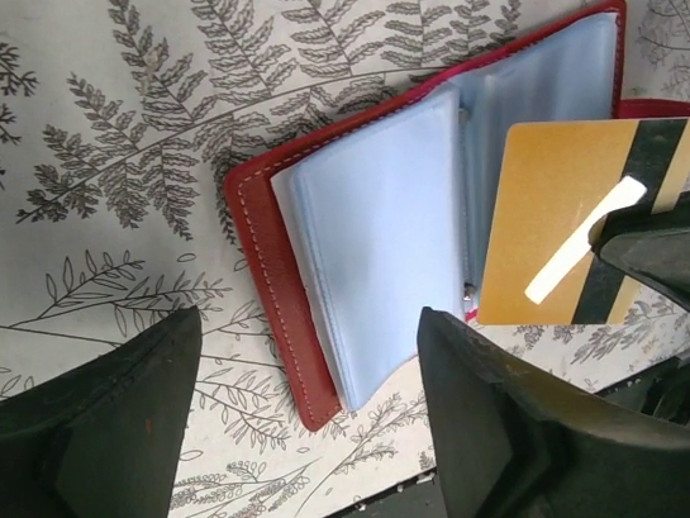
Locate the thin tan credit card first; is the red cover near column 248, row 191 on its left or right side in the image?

Left.

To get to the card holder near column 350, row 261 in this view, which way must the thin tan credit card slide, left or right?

Left.

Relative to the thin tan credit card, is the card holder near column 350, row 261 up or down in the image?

Down.

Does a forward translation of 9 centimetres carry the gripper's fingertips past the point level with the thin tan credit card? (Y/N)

Y.

